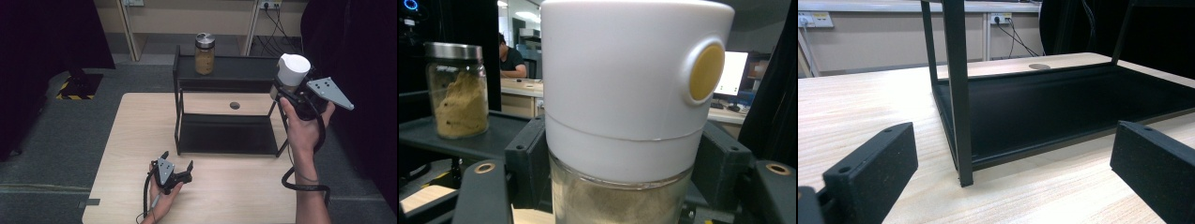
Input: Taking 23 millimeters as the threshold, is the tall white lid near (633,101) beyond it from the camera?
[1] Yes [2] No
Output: [1] Yes
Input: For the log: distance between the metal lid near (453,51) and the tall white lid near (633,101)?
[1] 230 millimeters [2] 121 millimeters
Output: [1] 230 millimeters
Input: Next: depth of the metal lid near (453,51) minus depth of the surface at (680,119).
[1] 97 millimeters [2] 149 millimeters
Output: [2] 149 millimeters
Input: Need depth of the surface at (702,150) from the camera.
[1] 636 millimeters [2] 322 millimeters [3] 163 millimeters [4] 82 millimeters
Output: [4] 82 millimeters
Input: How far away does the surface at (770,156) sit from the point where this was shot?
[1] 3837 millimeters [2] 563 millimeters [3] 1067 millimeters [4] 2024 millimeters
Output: [3] 1067 millimeters
